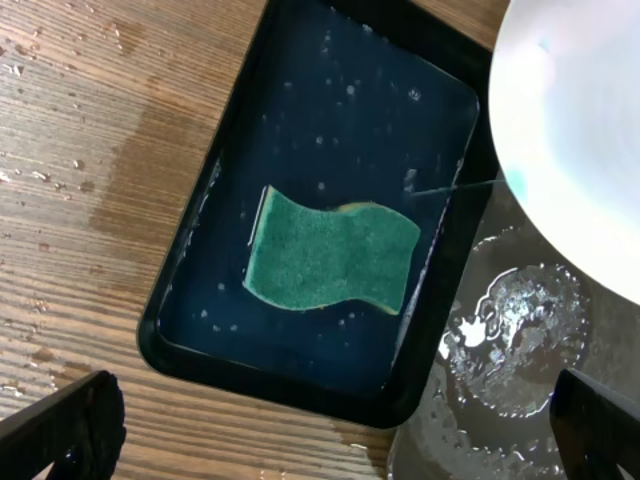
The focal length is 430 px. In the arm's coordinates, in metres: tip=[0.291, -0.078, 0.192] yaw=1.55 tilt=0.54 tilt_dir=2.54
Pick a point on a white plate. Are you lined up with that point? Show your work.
White plate: at (627, 75)
Spot straight below the gripper: (238, 286)
Error right in the picture ≈ 0.138 m
Error up in the picture ≈ 0.102 m
Picture right, in the arm's axes = (cos(yaw), sin(yaw)) = (cos(1.55), sin(1.55)) = (0.021, 1.000)
Picture up, in the arm's axes = (-sin(yaw), cos(yaw)) = (-1.000, 0.021)
Move = error right × picture right + error up × picture up = 0.138 × (0.021, 1.000) + 0.102 × (-1.000, 0.021) = (-0.099, 0.140) m
Goal = tip + move = (0.291, -0.078) + (-0.099, 0.140) = (0.192, 0.062) m
Distance to move = √((-0.099)² + 0.140²) = 0.171 m
Lined up (within 0.02 m)? 0.171 ≥ 0.02, so no
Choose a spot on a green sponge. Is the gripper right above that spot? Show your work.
Green sponge: at (331, 255)
Spot straight below the gripper: (238, 286)
Error right in the picture ≈ 0.055 m
Error up in the picture ≈ 0.022 m
Picture right, in the arm's axes = (cos(yaw), sin(yaw)) = (cos(1.55), sin(1.55)) = (0.021, 1.000)
Picture up, in the arm's axes = (-sin(yaw), cos(yaw)) = (-1.000, 0.021)
Move = error right × picture right + error up × picture up = 0.055 × (0.021, 1.000) + 0.022 × (-1.000, 0.021) = (-0.021, 0.055) m
Goal = tip + move = (0.291, -0.078) + (-0.021, 0.055) = (0.270, -0.023) m
Distance to move = √((-0.021)² + 0.055²) = 0.059 m
Lined up (within 0.02 m)? 0.059 ≥ 0.02, so no
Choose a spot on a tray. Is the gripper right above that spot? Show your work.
Tray: at (355, 126)
Spot straight below the gripper: (238, 286)
Error right in the picture ≈ 0.081 m
Error up in the picture ≈ 0.113 m
Picture right, in the arm's axes = (cos(yaw), sin(yaw)) = (cos(1.55), sin(1.55)) = (0.021, 1.000)
Picture up, in the arm's axes = (-sin(yaw), cos(yaw)) = (-1.000, 0.021)
Move = error right × picture right + error up × picture up = 0.081 × (0.021, 1.000) + 0.113 × (-1.000, 0.021) = (-0.111, 0.083) m
Goal = tip + move = (0.291, -0.078) + (-0.111, 0.083) = (0.180, 0.005) m
Distance to move = √((-0.111)² + 0.083²) = 0.139 m
Lined up (within 0.02 m)? 0.139 ≥ 0.02, so no
